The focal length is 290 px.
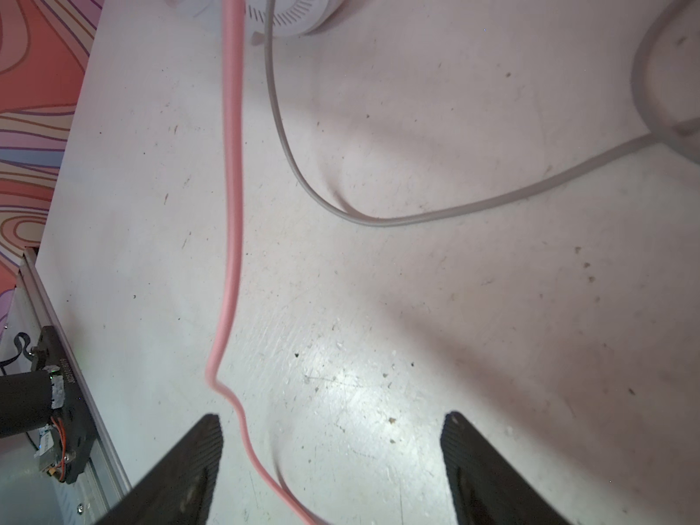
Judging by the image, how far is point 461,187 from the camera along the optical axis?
145 millimetres

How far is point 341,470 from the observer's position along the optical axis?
0.162 meters

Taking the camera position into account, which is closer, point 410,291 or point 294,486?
point 410,291

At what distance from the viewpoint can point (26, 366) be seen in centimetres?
38.1

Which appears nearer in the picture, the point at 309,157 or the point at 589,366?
the point at 589,366

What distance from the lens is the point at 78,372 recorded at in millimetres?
338

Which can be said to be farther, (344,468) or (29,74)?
(29,74)

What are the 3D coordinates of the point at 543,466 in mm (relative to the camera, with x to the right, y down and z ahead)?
(76, 75, 121)

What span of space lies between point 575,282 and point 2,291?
809 mm

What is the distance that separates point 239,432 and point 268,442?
0.029m

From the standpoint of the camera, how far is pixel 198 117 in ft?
0.853

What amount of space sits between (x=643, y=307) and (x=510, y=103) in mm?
92

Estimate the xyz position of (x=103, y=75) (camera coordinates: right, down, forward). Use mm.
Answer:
(-337, -241, 380)

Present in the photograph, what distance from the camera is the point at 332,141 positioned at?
0.606 ft

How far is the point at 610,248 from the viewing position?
11.8 centimetres

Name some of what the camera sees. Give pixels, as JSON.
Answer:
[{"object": "grey cable", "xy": [383, 221]}, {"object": "pink cable", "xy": [232, 182]}]

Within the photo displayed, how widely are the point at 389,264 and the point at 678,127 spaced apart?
0.380 feet

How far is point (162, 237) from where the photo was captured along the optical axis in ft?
0.890
